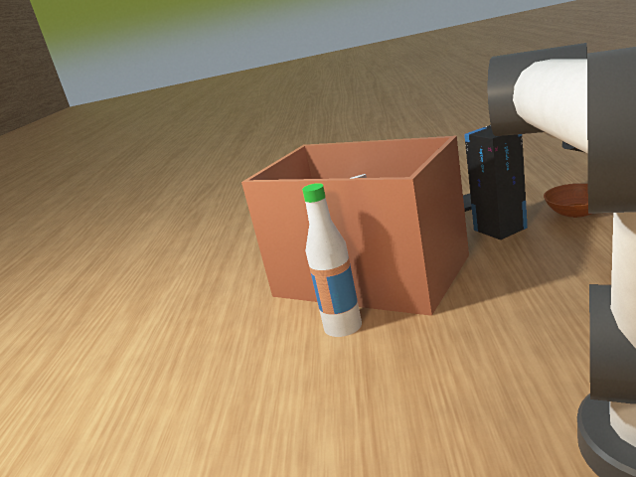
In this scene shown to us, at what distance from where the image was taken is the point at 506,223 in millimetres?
1008

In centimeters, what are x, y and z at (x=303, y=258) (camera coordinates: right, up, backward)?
(-2.4, -3.4, -91.5)

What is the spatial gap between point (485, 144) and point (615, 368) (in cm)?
56.6

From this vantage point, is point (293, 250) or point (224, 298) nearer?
point (293, 250)

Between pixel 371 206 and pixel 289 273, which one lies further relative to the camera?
pixel 289 273

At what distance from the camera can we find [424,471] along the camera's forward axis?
576 mm

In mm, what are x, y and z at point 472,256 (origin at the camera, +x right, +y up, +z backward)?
(274, -33, -978)

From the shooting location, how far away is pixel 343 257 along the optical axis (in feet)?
2.600

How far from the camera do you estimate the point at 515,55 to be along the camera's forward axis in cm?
71.8

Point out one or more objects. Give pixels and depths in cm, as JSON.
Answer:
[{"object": "bowl", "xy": [569, 198], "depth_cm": 109.0}, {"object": "box", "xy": [496, 183], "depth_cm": 97.0}, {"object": "bottle", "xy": [330, 267], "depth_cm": 78.7}]

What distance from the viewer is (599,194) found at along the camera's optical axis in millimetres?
340

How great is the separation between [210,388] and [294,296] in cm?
24.1

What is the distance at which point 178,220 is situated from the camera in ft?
4.934

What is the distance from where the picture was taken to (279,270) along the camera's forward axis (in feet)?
3.133

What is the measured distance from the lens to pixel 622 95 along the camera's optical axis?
319 millimetres

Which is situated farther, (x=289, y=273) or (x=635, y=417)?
(x=289, y=273)

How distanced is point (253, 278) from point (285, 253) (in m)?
0.171

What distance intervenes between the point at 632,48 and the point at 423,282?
0.506 meters
